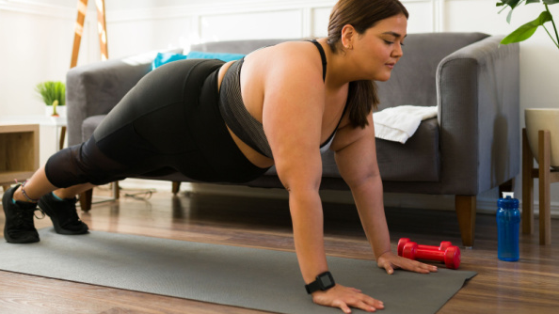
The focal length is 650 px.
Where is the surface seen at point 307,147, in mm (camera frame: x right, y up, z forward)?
(65, 23, 1530)

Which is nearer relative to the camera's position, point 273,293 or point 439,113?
point 273,293

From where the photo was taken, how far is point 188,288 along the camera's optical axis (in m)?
1.73

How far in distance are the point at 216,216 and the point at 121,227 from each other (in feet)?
1.56

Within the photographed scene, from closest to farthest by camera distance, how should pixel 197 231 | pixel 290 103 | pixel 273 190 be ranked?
pixel 290 103 < pixel 197 231 < pixel 273 190

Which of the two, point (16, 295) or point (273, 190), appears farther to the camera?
point (273, 190)

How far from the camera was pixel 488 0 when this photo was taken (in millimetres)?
3045

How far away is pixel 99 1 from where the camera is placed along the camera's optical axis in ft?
12.2

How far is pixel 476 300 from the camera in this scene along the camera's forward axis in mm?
1624

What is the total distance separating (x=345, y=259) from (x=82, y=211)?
152cm

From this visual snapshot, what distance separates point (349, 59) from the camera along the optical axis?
1638 millimetres

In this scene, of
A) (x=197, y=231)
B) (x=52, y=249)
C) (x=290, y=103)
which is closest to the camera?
(x=290, y=103)

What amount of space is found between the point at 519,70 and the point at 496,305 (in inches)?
64.9

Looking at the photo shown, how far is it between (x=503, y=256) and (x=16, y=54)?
2.84 metres

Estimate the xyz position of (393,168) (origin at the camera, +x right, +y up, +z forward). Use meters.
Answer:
(0.41, -0.04, 2.32)

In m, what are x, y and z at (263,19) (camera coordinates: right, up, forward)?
(-0.09, 0.76, 3.57)

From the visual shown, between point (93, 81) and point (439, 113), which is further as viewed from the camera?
point (93, 81)

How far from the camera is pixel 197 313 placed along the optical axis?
152 cm

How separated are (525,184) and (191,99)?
4.76ft

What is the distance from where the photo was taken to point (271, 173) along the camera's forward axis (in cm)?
256

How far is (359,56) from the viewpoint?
162 cm

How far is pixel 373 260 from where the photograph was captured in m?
2.04

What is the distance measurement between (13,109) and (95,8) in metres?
0.87
